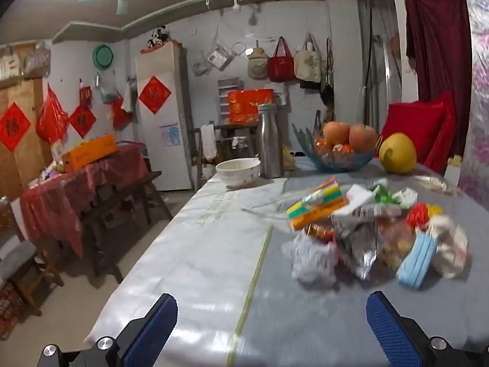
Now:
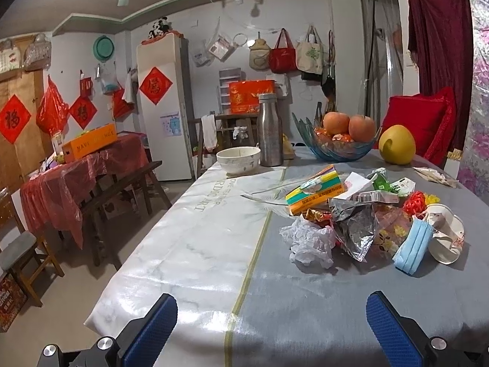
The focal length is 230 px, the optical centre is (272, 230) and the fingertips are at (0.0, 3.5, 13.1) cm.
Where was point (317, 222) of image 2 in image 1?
[319, 238]
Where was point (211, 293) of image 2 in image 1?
[213, 313]
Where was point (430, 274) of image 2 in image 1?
[435, 288]
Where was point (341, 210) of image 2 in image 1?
[344, 226]
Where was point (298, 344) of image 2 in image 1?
[302, 363]
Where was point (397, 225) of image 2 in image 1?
[400, 239]
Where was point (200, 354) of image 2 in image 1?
out of view
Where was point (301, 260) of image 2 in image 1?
[304, 277]
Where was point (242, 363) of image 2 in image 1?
out of view
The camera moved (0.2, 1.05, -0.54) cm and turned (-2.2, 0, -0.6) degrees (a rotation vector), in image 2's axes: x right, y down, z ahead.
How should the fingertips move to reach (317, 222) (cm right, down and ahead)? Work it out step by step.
Same point in image 1: (319, 238)
Lens distortion: small
With the camera's turn undone = (319, 238) rotated by (2.2, 0, 0.6) degrees = (319, 230)
Shift in y = 230 - 222 = 8 px, too small to triangulate
Depth by eye ≈ 30.7 cm
Right of the camera = (x - centre x) · depth / focal length = (317 - 272) · 30.7 / 230 = 6.0 cm
Down from the camera = (y - centre y) · depth / focal length = (222 - 230) · 30.7 / 230 = -1.1 cm
Offset = (right, down, depth) - fingertips = (6.0, -1.1, 30.7) - (0.0, 3.5, 13.1) = (6.0, -4.6, 17.6) cm
Between the fingers? no
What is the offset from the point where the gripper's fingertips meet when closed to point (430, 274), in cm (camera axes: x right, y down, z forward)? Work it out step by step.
Same point in image 1: (435, 288)
Lens distortion: too large to triangulate
Depth by eye ≈ 24.8 cm
Right of the camera ≈ 21.1 cm
Down from the camera ≈ 6.0 cm
Offset = (right, down, depth) - fingertips = (21.1, 6.0, 24.8) - (0.0, 3.5, 13.1) = (21.1, 2.5, 11.7) cm
Between the fingers? no
